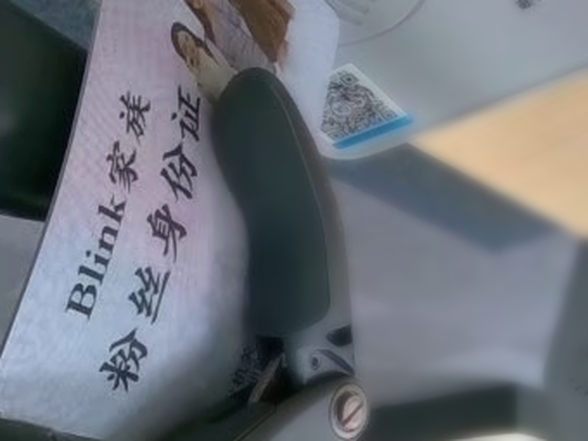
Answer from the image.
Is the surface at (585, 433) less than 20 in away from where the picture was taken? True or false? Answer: False.
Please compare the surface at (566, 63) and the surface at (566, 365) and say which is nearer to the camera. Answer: The surface at (566, 63).
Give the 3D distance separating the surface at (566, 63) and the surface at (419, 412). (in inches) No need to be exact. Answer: Around 145 in.
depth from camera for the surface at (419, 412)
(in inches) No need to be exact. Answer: Around 144 in.
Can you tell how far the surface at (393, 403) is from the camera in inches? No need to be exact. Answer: Around 151 in.
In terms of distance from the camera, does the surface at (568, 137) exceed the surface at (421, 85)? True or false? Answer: True.
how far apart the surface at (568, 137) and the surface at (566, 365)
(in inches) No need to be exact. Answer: Around 44 in.
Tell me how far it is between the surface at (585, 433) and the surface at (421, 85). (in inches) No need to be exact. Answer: Around 46 in.
